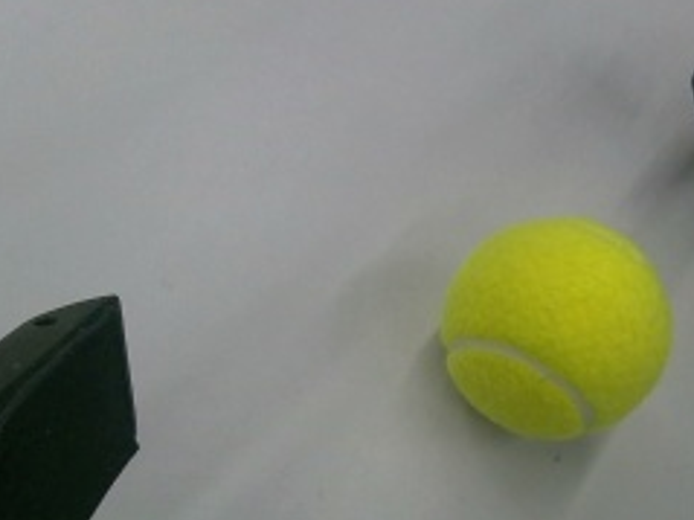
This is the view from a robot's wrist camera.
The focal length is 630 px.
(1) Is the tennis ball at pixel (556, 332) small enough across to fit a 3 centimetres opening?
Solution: no
